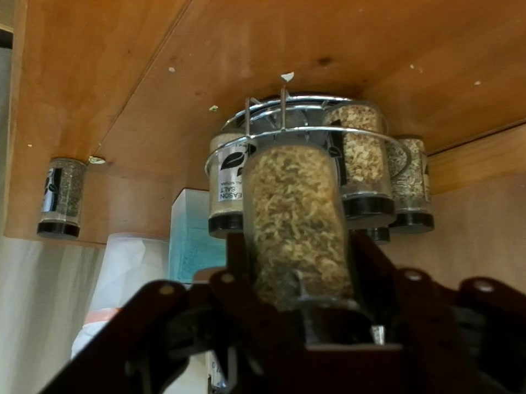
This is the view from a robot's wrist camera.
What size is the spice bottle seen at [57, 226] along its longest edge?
Around 94 millimeters.
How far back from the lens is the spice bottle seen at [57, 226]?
Around 452 millimeters.
